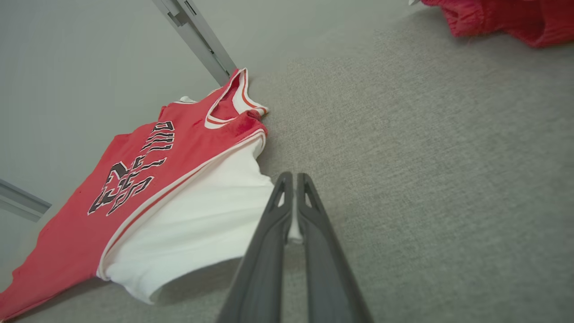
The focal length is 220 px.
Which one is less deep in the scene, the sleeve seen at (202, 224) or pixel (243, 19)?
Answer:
In the comparison between the sleeve seen at (202, 224) and pixel (243, 19), the closer to the camera is the sleeve seen at (202, 224).
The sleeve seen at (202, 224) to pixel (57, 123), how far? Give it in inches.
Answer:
The sleeve seen at (202, 224) and pixel (57, 123) are 36 inches apart.
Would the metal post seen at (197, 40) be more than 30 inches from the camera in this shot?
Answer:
No.
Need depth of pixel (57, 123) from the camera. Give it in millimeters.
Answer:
Relative to the camera, pixel (57, 123) sits at a depth of 704 millimeters.
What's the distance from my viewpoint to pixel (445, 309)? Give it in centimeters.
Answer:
Pixel (445, 309) is at a depth of 9 centimeters.
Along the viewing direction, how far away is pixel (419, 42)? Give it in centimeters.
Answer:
Measured from the camera, pixel (419, 42) is 19 centimeters away.
